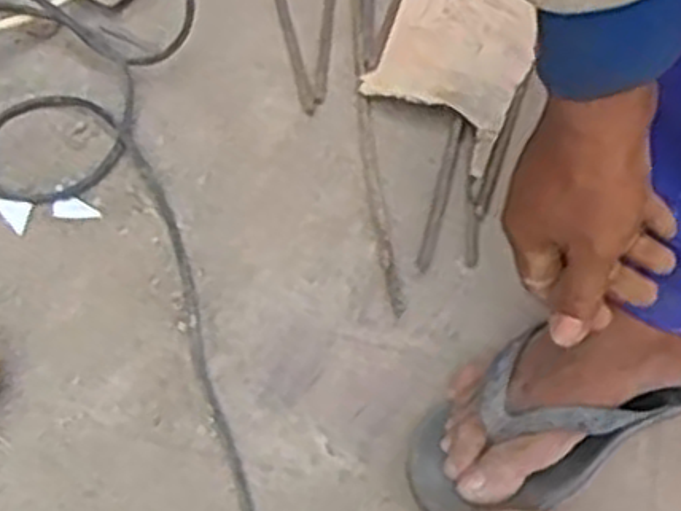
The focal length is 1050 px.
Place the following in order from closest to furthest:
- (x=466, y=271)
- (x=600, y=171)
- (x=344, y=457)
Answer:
(x=600, y=171) < (x=344, y=457) < (x=466, y=271)

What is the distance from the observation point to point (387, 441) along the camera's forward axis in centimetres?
70.3

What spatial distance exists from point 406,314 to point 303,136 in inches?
6.79

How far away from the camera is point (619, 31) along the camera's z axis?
1.509 ft

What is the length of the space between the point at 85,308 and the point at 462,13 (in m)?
0.39

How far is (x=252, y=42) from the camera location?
34.16 inches

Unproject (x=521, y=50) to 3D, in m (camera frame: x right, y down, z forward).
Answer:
(0.145, -0.165, 0.866)

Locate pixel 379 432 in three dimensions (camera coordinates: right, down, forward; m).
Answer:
(0.026, 0.119, 0.706)

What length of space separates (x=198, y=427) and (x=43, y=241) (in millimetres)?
188

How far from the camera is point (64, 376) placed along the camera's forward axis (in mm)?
715

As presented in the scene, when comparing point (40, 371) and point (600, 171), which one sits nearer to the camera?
point (600, 171)

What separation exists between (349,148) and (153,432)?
0.894 feet

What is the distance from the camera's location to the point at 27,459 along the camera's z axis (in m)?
0.68

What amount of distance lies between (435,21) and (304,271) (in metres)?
0.25

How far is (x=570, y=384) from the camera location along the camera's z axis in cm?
64.4

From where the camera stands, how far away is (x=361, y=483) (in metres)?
0.69

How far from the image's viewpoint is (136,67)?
0.83m

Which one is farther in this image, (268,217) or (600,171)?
(268,217)

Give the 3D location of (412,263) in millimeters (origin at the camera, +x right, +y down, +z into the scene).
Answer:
(52, 6, 769)

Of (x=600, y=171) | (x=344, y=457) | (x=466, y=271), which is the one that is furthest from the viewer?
(x=466, y=271)

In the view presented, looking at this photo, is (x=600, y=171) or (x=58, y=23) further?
(x=58, y=23)

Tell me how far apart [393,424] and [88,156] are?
312mm

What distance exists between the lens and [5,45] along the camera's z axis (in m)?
0.86
